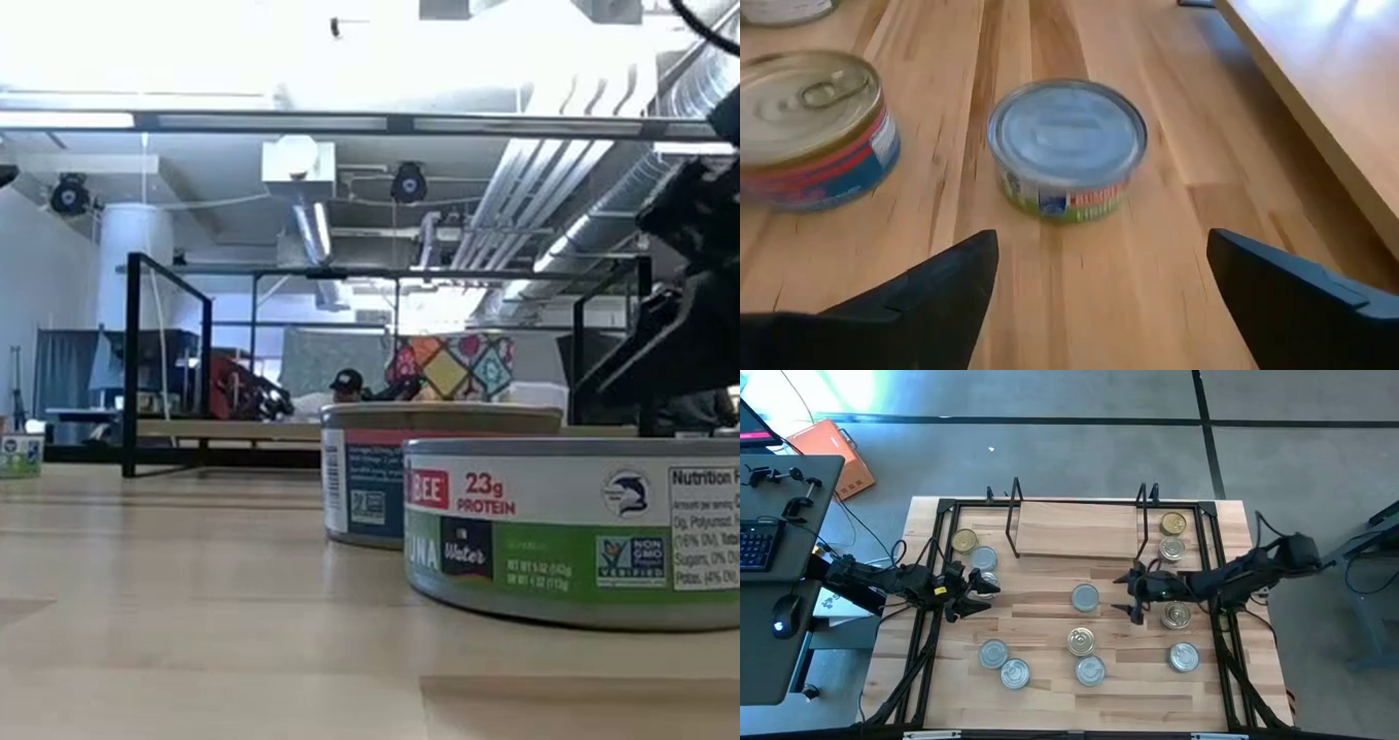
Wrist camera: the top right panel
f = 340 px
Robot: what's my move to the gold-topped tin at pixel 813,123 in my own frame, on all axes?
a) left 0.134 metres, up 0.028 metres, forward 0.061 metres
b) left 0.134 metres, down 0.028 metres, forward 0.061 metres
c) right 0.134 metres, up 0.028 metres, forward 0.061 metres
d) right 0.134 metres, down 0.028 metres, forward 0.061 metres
a
